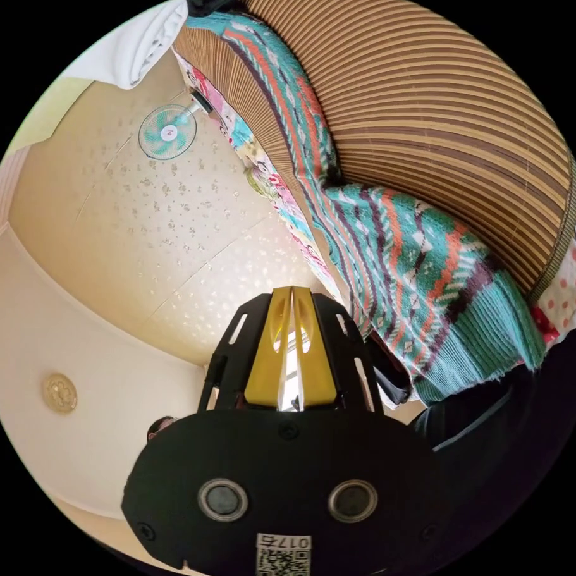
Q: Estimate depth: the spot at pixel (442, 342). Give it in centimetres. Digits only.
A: 18.7
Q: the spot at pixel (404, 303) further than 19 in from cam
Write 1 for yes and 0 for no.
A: 0
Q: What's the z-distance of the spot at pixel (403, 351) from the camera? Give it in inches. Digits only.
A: 14.4
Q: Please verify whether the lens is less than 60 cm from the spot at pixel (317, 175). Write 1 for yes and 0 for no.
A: 1
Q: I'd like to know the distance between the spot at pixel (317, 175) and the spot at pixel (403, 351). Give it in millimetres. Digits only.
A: 423
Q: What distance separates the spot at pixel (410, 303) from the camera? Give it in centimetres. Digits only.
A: 24.4
